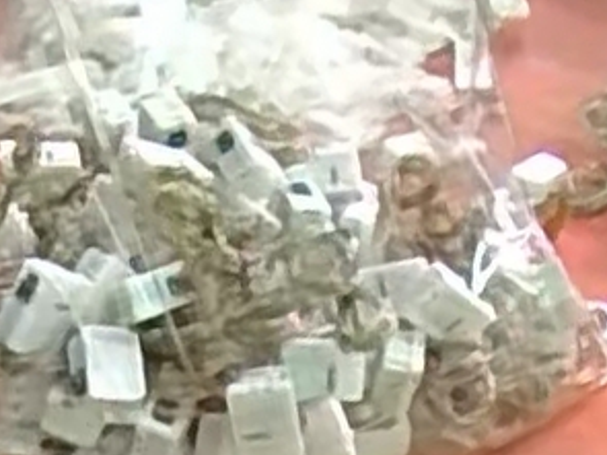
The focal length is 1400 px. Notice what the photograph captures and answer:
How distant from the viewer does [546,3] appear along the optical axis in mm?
896

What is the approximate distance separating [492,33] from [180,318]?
46.0 centimetres

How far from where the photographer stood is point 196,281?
427mm

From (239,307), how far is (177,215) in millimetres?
33

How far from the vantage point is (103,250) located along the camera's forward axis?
449 mm

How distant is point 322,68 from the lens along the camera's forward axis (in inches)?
28.96

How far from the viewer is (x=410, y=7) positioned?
0.83 m

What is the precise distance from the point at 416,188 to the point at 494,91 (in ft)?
0.81

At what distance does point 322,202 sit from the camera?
1.664 feet

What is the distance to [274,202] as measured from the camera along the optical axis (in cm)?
48.0

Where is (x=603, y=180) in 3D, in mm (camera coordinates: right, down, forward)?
(144, -23, 662)

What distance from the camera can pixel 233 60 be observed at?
715 mm

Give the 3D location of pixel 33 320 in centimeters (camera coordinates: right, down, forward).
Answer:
(-8.0, 2.8, 42.0)

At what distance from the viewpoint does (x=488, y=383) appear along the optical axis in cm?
46.8

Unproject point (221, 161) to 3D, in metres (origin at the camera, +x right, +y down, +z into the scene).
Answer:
(-0.028, -0.022, 0.473)
